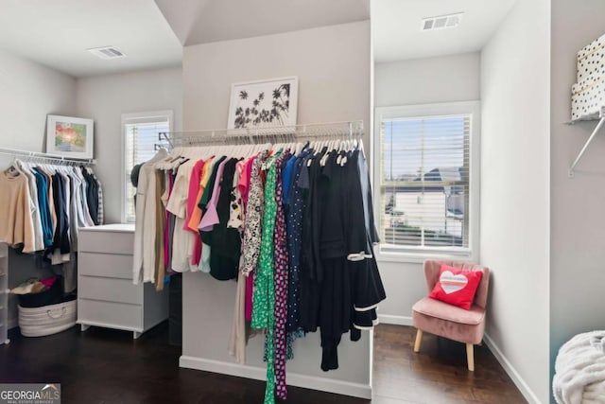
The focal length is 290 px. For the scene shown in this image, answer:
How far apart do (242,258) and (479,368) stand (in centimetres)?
209

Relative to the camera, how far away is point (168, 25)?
2.38m

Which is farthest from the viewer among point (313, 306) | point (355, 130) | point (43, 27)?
point (43, 27)

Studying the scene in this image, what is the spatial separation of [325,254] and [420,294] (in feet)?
6.54

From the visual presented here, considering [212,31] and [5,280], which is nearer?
[212,31]

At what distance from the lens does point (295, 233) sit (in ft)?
5.37

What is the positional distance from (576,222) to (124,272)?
345cm

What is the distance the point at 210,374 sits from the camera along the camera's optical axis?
2.24 meters

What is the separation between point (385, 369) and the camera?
7.59 ft

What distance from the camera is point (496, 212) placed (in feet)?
8.08

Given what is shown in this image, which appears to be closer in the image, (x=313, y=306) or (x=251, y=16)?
(x=313, y=306)

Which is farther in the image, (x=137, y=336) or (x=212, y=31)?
(x=137, y=336)

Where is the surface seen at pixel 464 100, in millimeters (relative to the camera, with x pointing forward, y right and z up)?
(2916, 1609, 1004)

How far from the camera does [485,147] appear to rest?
276 cm

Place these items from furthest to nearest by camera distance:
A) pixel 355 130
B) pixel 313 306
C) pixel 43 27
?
1. pixel 43 27
2. pixel 355 130
3. pixel 313 306

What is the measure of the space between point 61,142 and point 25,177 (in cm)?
81

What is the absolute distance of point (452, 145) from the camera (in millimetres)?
3029

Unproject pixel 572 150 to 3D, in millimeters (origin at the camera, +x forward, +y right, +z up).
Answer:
(1665, 1530, 289)

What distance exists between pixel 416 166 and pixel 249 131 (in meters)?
1.89

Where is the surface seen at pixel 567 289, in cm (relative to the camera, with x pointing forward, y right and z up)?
(166, 150, -49)

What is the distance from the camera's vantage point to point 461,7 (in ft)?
7.33

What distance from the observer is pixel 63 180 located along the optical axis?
9.91 ft

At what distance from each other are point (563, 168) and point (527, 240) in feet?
1.76
